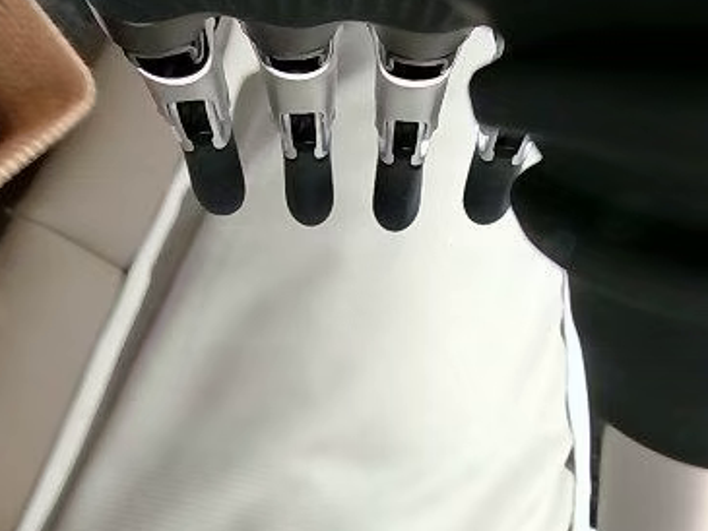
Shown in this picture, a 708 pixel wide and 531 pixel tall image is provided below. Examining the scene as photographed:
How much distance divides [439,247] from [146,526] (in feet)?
1.005

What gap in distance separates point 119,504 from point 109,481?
0.020 m

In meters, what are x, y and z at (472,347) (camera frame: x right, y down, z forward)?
(0.099, 0.069, 0.505)

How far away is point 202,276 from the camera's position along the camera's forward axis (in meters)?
0.442

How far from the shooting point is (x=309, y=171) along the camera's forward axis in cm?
16.9

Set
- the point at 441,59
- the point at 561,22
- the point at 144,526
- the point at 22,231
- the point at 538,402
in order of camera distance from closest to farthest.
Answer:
the point at 561,22 < the point at 441,59 < the point at 144,526 < the point at 22,231 < the point at 538,402

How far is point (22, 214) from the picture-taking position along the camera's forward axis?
435 mm

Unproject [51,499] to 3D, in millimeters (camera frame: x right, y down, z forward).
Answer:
(-191, 147, 361)

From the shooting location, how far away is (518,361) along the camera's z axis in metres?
0.582

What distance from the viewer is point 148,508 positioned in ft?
1.120

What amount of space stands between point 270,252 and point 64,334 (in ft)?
0.496

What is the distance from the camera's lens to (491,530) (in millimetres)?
469

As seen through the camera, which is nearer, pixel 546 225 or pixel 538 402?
pixel 546 225

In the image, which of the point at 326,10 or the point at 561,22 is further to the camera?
the point at 326,10

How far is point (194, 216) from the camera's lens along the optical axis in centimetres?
48.3

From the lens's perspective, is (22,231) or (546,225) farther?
(22,231)

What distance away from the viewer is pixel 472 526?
17.47 inches

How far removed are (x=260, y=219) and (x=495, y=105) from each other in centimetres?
40.4

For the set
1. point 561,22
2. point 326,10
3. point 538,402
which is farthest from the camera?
point 538,402

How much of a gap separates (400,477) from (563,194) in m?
0.362

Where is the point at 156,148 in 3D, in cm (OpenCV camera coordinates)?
(-16.0, -9.4, 50.0)

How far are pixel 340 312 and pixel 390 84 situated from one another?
0.963ft

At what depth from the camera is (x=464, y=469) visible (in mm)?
453
